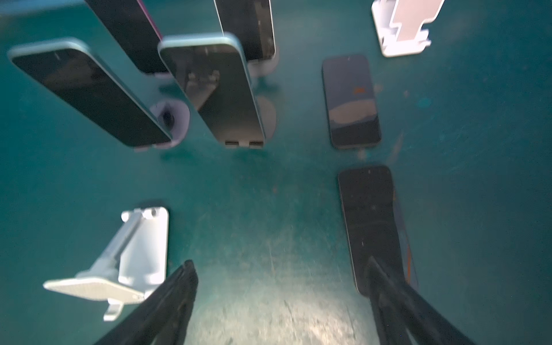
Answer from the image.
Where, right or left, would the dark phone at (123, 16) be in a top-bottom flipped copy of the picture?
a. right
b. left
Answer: b
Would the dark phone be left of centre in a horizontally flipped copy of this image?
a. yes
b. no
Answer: b
